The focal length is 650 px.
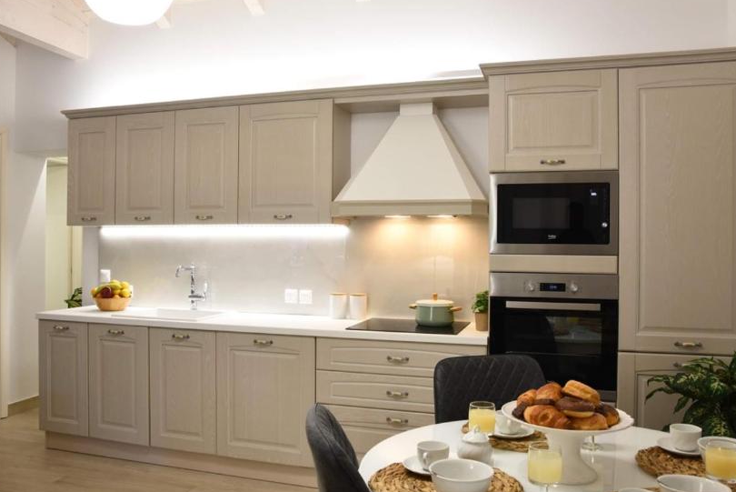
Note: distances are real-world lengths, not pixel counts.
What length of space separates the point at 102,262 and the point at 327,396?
224 centimetres

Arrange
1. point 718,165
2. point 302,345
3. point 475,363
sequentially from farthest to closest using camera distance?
point 302,345, point 718,165, point 475,363

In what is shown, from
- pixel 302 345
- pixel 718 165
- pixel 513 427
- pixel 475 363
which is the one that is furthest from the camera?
pixel 302 345

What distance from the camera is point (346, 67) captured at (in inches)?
164

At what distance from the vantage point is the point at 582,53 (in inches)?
146

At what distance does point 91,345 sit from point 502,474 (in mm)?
3174

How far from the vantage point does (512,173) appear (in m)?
3.28

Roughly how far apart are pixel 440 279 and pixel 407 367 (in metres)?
0.72

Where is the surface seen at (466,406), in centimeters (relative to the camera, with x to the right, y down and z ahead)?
(37, 61, 250)

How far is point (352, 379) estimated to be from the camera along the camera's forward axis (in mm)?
3506

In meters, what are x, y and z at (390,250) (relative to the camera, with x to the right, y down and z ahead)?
(0.14, 0.03, 4.05)

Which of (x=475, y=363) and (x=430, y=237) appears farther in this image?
(x=430, y=237)

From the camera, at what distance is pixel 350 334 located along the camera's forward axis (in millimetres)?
3498

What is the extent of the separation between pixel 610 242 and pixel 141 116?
9.85ft

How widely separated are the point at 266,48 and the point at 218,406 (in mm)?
2329

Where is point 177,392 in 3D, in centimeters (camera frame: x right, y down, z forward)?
(-113, 87, 387)

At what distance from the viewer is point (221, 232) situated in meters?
4.44

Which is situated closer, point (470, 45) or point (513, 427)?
point (513, 427)

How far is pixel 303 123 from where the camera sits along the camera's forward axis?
3.88 m

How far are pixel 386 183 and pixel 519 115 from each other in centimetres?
81

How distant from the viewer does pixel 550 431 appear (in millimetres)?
1543

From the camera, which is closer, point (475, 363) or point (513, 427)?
point (513, 427)

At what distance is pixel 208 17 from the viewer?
14.7 feet
